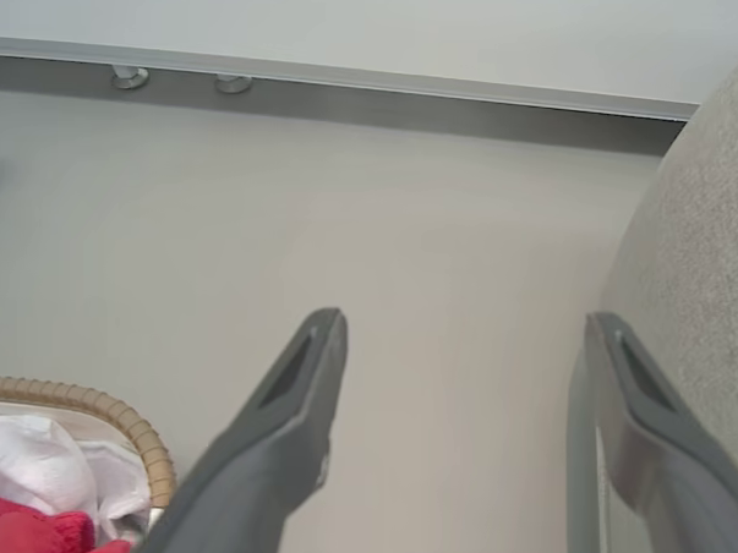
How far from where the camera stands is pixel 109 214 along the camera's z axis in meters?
0.57

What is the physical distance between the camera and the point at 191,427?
0.44m

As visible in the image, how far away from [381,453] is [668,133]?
445 mm

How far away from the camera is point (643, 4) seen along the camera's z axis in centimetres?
45.2

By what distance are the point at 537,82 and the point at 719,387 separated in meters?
0.41

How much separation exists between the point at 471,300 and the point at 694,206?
279 mm

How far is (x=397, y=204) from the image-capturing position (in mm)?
557

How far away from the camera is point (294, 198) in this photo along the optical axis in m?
0.57

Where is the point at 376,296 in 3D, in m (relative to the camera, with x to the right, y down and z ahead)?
(0.008, 0.017, 0.498)

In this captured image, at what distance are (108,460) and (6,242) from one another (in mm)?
335

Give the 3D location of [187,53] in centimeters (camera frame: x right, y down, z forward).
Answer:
(-16.5, -20.7, 57.8)

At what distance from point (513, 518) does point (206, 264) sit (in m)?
0.32

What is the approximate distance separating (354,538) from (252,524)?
34.7 centimetres

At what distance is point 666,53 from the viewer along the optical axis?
0.48 m

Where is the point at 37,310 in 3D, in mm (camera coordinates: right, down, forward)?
(-264, 27, 514)

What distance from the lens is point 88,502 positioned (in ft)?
1.05

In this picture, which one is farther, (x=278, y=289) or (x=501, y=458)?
(x=278, y=289)

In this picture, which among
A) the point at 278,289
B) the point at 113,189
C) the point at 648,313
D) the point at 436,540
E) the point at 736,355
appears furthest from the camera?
the point at 113,189

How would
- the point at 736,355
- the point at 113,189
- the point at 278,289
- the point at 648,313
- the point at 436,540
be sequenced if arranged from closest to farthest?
the point at 736,355 < the point at 648,313 < the point at 436,540 < the point at 278,289 < the point at 113,189

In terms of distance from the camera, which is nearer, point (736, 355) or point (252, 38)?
point (736, 355)

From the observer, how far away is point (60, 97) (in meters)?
0.68

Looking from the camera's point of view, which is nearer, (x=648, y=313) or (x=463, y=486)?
(x=648, y=313)

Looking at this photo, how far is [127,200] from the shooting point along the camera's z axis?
581 millimetres
